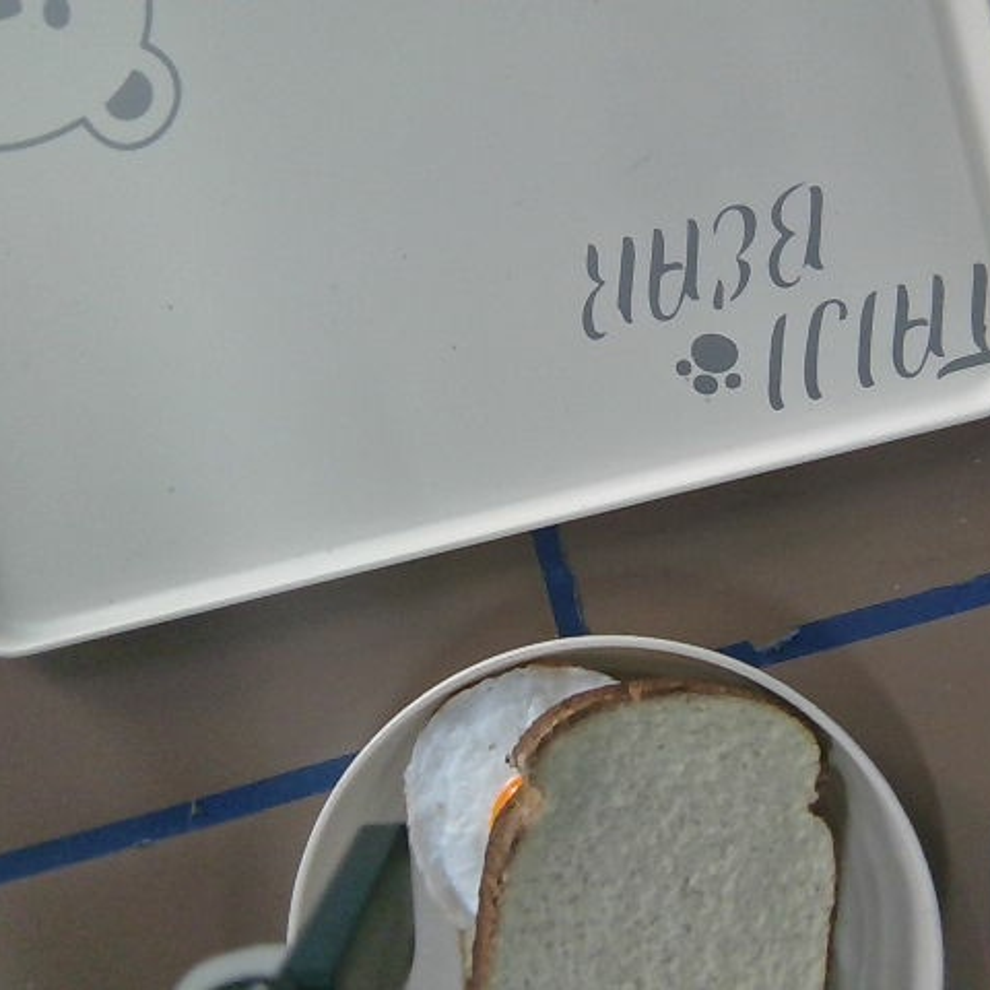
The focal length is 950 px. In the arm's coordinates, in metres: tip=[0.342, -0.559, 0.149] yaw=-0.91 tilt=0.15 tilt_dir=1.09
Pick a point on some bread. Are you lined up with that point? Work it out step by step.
Bread: at (673, 846)
Going straight down, the gripper lands at: (694, 716)
Gap right in the image ≈ -0.007 m
Gap up in the image ≈ -0.038 m
Image right, in the arm's axes = (cos(yaw), sin(yaw)) = (cos(-0.91), sin(-0.91)) = (0.614, -0.790)
Image up, in the arm's axes = (-sin(yaw), cos(yaw)) = (0.790, 0.614)
Move = gap right × image right + gap up × image up = -0.007 × (0.614, -0.790) + (-0.038) × (0.790, 0.614) = (-0.034, -0.018) m
Target = tip + move = (0.342, -0.559) + (-0.034, -0.018) = (0.308, -0.577) m
Distance to move = √((-0.034)² + (-0.018)²) = 0.038 m
Lined up (within 0.02 m)? 0.038 ≥ 0.02, so no
